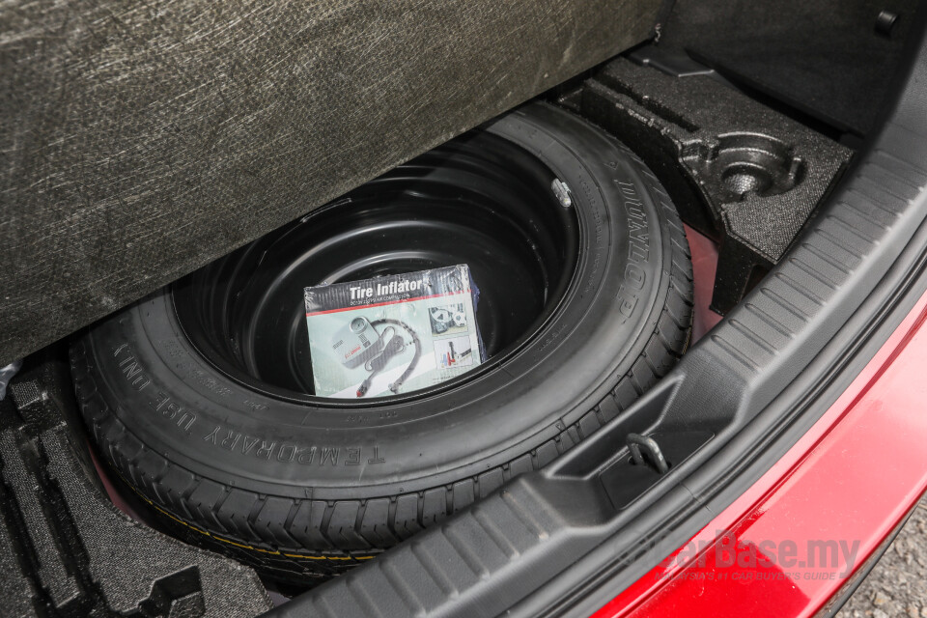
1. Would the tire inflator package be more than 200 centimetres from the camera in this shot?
no
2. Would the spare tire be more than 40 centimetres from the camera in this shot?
yes
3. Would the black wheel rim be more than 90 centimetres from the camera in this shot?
yes
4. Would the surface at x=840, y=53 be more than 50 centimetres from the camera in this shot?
yes
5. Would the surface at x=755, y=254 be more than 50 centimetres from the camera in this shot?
yes
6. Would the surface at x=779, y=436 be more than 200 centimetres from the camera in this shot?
no
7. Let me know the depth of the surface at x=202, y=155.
76.4 centimetres
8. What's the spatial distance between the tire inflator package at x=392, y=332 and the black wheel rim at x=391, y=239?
14.9 centimetres
